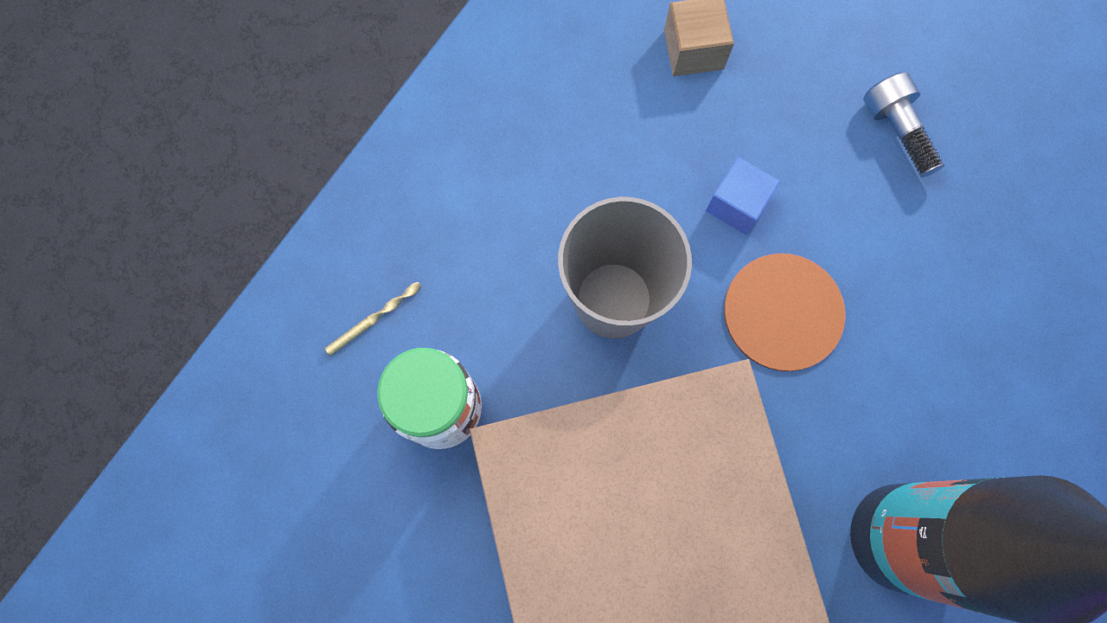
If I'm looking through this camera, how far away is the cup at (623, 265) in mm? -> 653
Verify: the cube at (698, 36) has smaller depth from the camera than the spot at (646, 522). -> No
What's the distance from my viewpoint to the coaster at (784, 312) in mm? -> 646
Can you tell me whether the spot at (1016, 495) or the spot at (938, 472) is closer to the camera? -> spot at (1016, 495)
